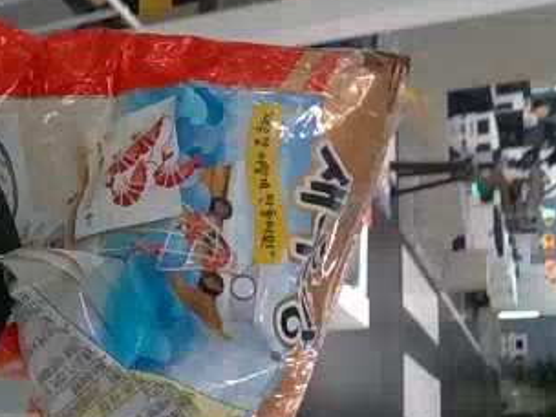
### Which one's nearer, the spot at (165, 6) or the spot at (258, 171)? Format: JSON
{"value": "spot at (258, 171)"}

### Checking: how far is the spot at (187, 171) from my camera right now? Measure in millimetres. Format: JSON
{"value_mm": 155}

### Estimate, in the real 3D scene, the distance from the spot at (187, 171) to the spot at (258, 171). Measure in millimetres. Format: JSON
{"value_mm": 15}

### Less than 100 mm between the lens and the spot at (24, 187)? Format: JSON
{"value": false}

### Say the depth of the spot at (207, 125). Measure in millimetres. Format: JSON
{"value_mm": 158}

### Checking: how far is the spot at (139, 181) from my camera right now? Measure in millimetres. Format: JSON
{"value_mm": 156}

